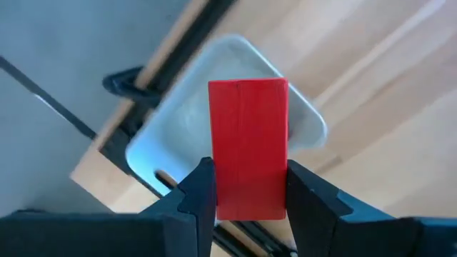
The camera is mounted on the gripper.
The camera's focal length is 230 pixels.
(1) The red block — how wide is it in reality, in millimetres?
Solution: 29 mm
(2) Whats the length of the red block
Measure in millimetres.
Solution: 58 mm
